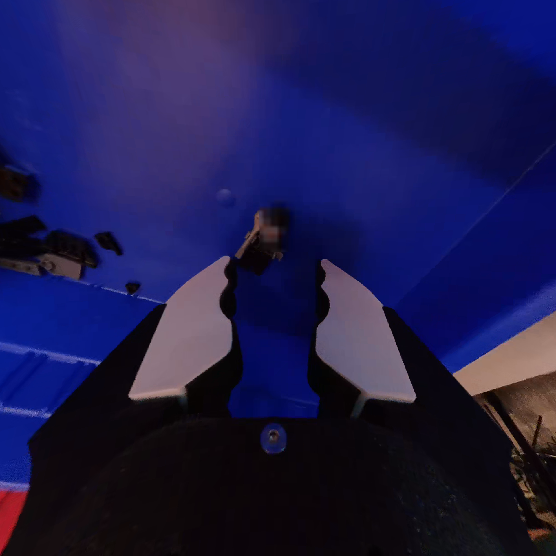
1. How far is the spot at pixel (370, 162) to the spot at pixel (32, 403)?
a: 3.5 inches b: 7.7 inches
b
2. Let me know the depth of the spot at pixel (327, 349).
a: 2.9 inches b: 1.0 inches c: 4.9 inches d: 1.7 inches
a
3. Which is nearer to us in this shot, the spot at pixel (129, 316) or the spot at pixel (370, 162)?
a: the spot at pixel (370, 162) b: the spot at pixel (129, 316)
a
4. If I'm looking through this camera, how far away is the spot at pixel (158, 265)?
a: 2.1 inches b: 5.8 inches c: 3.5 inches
b
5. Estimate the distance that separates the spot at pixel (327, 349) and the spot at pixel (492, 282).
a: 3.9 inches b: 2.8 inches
a
